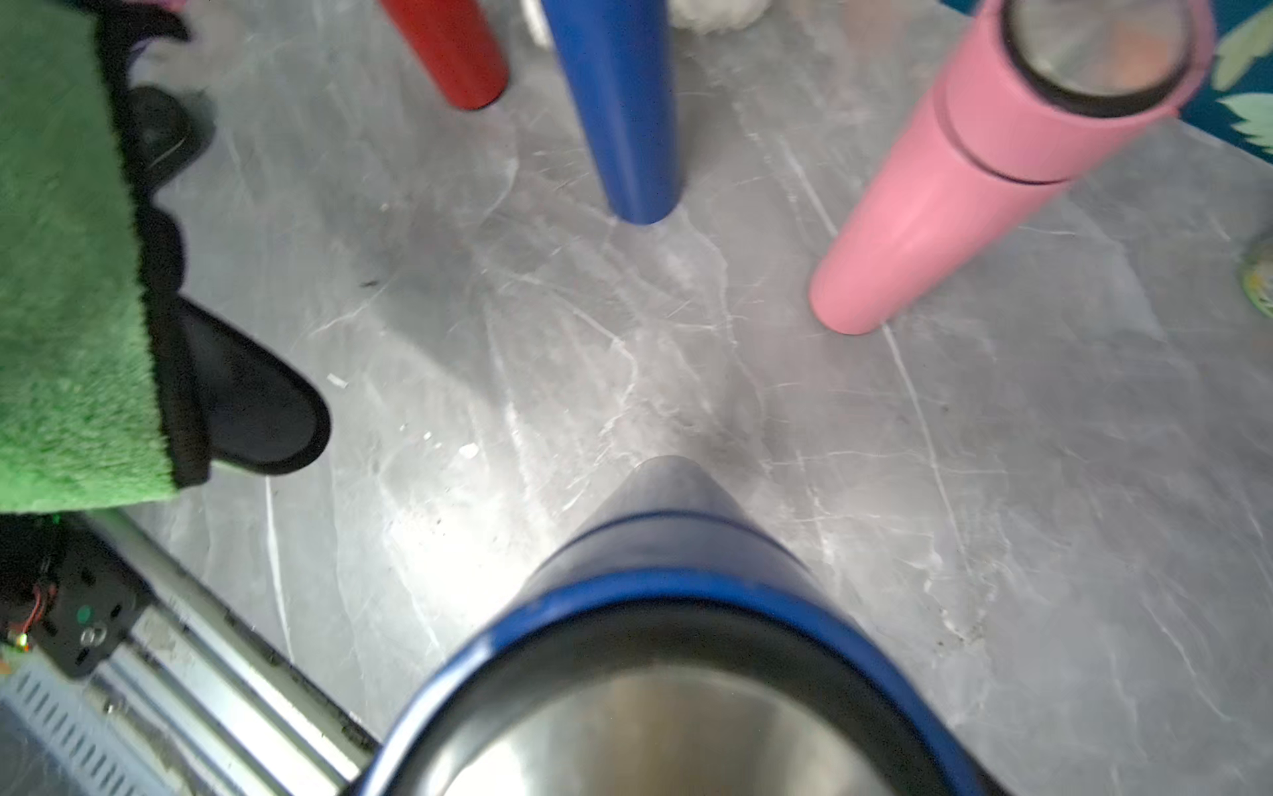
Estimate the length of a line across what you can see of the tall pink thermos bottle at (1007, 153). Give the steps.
Physical size ≈ 5.9 cm
Opposite edges: (945, 66), (1043, 203)
Size in the image = √((1043 − 945)² + (203 − 66)²) = 168 px
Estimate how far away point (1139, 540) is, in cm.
30.9
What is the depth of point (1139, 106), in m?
0.129
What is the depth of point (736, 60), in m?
0.388
